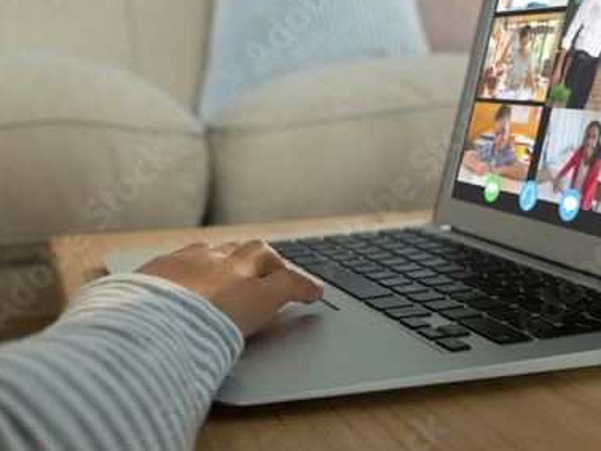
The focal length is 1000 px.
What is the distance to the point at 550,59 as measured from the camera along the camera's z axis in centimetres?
77

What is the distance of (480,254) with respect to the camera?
2.48 feet

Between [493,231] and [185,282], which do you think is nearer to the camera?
[185,282]

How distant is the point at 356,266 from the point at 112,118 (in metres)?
0.80

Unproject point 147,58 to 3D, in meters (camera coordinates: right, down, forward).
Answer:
(-0.32, -0.35, 2.09)

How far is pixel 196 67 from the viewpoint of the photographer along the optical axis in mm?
2109

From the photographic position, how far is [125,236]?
1.04 m

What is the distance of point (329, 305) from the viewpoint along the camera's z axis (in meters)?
0.61

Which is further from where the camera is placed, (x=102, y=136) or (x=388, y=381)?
(x=102, y=136)

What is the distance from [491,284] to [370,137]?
839mm

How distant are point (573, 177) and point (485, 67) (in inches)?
7.8

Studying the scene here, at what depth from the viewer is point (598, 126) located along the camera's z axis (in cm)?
69

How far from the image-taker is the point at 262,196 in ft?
4.81

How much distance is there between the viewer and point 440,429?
0.43 meters

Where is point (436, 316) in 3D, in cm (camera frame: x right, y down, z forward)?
(8, 5, 57)

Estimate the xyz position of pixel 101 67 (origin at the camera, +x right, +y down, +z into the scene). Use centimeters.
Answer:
(-31, -25, 156)

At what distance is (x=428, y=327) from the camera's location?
1.78 ft

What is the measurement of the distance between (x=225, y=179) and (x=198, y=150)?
2.3 inches

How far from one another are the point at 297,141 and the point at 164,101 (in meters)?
0.22

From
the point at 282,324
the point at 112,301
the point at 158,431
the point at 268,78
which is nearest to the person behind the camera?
the point at 158,431

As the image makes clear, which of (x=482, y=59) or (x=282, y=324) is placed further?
(x=482, y=59)

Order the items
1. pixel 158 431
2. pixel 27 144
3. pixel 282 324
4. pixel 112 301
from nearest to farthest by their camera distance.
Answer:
pixel 158 431
pixel 112 301
pixel 282 324
pixel 27 144

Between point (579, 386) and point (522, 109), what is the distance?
0.36 meters
